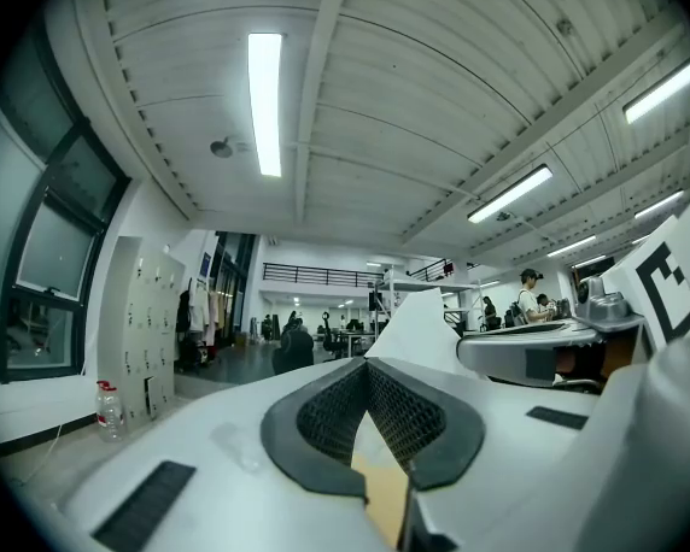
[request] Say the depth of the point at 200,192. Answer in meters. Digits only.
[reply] 2.13
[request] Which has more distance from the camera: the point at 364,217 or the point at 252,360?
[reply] point at 252,360
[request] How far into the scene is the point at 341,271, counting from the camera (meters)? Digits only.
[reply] 4.68
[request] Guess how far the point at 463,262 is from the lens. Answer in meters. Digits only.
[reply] 3.54
